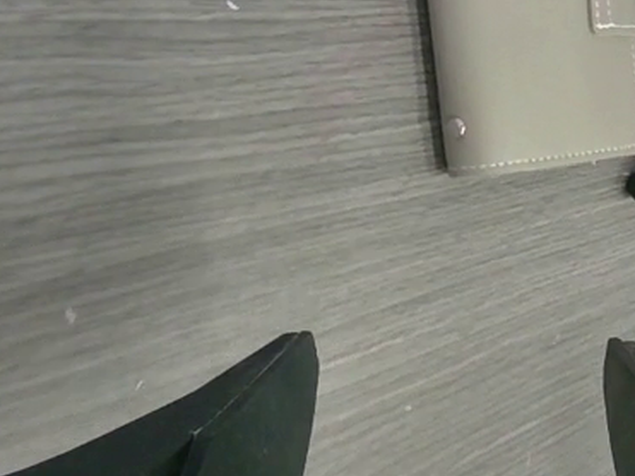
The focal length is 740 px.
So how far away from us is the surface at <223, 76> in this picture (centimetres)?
approx. 20.6 cm
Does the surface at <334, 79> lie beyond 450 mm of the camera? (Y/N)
N
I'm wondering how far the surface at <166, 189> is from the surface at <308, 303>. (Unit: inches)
approx. 2.1 in
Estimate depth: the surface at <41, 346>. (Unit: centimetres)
approx. 18.9 cm
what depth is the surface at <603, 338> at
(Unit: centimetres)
approx. 29.1 cm
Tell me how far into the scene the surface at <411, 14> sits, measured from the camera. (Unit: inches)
approx. 9.2 in
